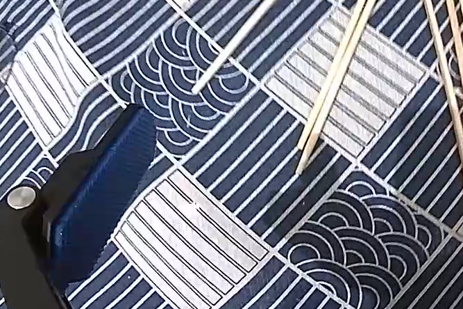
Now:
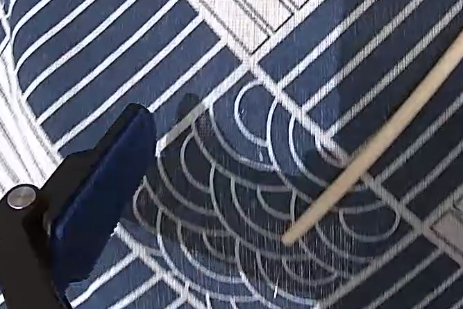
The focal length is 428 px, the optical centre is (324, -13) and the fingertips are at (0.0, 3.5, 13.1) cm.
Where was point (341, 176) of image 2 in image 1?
[217, 58]
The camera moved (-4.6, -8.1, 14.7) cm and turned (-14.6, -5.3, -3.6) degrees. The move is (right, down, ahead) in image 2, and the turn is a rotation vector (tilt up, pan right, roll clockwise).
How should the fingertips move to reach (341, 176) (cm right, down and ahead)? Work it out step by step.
Same point in image 1: (217, 58)
Lens distortion: significant, but it mostly cancels in the depth
Without the rotation = (217, 58) rotated by (14.6, 5.3, 3.6) degrees = (258, -58)
Shift in y = -58 - 176 = -234 px
Pixels from centre = -58 - (-13) = -45 px
Depth = (focal length * move down - pixels from centre * move ahead) / shift = (428 * (-8.1) - (-45) * 14.7) / (-234) = (-3466.8 - (-661.5)) / (-234) = -2805.3 / (-234) = 12.0 cm
Right of the camera ~ 0.5 cm
Down from the camera ~ 5.7 cm
From the fingertips = (right, down, depth) - fingertips = (0.5, 5.7, 12.0) - (0.0, 3.5, 13.1) = (0.5, 2.2, -1.1) cm
Between the fingers? no
